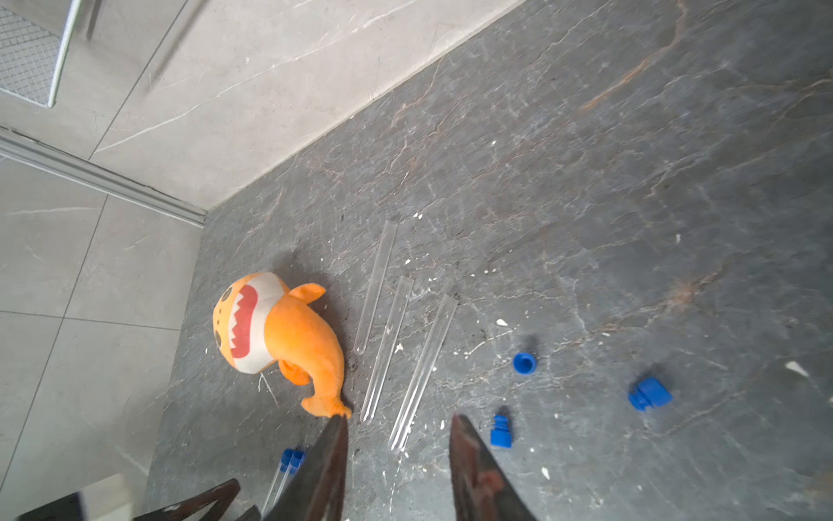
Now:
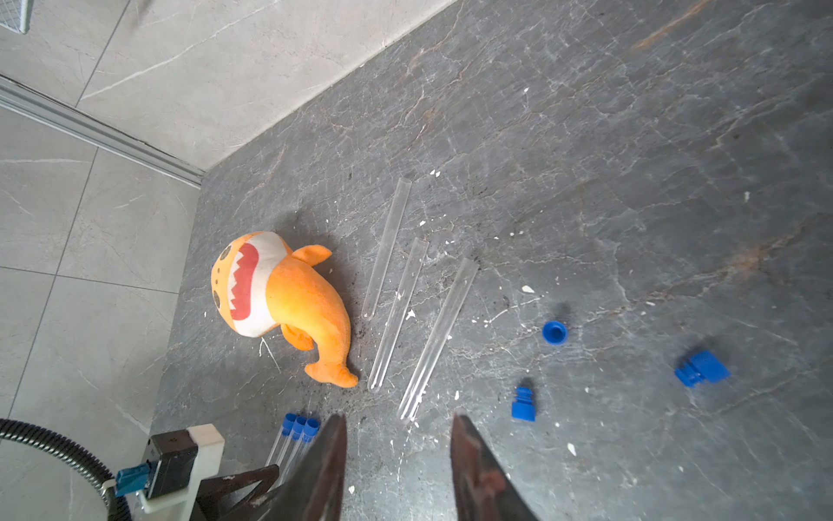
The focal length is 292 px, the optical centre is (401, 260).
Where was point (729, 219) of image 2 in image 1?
[665, 258]
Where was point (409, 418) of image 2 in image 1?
[399, 449]
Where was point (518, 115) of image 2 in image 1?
[488, 164]
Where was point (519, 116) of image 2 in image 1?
[489, 165]
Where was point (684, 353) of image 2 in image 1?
[635, 379]
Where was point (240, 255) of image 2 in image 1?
[240, 297]
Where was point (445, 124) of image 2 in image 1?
[426, 171]
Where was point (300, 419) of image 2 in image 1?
[296, 453]
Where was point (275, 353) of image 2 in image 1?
[273, 388]
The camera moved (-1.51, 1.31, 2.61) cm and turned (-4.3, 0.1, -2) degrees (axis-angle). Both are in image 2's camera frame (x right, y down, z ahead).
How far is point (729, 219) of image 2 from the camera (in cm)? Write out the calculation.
In image 1: (665, 258)
Lens distortion: small
Corrected for the turn = (665, 258) rotated by (4.3, -0.1, 2) degrees = (665, 245)
Parallax in x = 665 - 729 = -64 px
Pixels from centre = 665 - 401 = 264 px
Depth = (focal length × move right - pixels from centre × move ahead) / parallax = (292 × (-1.51) - 264 × 2.61) / (-64) = (-440.92 - 689.04) / (-64) = -1129.96 / (-64) = 17.7 cm
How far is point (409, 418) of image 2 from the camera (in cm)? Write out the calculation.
In image 1: (399, 449)
Lens distortion: small, but non-square pixels can throw off triangulation
Depth ≈ 26.6 cm
